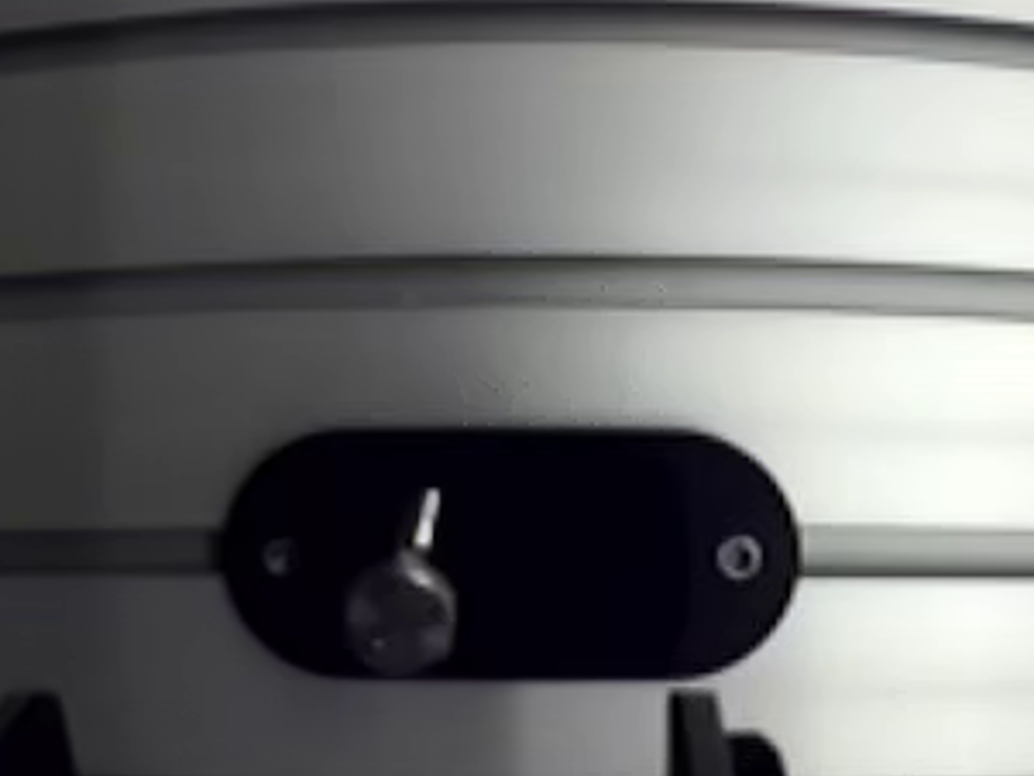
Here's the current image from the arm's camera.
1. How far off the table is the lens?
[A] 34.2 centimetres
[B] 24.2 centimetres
B
